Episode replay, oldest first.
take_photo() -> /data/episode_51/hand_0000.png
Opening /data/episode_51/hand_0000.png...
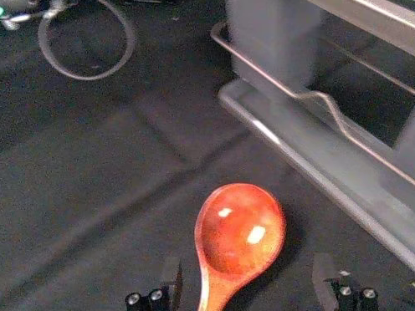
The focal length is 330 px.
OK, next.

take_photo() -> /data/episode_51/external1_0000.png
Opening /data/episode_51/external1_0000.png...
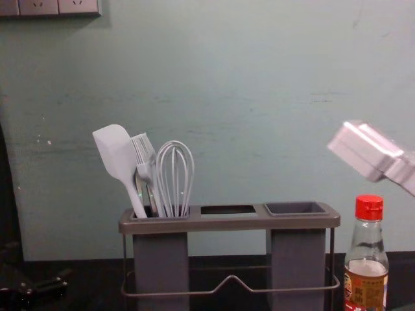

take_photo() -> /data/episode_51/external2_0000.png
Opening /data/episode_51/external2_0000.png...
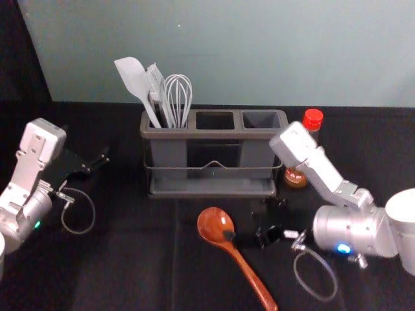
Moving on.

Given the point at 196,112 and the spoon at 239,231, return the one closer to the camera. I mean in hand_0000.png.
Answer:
the spoon at 239,231
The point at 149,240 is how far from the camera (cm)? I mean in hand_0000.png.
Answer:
26.7 cm
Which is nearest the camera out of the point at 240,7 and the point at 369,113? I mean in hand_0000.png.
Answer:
the point at 240,7
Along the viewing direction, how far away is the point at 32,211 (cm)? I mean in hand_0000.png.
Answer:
29.3 cm
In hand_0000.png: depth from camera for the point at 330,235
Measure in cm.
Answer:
24.9 cm
